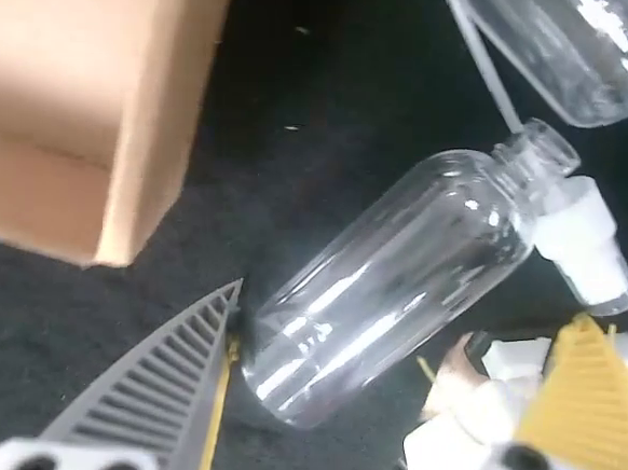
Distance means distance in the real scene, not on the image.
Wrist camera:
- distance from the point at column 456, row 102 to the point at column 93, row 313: 16.2 cm.
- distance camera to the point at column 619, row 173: 16.8 cm.
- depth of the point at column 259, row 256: 18.7 cm.
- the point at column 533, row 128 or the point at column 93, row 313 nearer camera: The point at column 533, row 128.
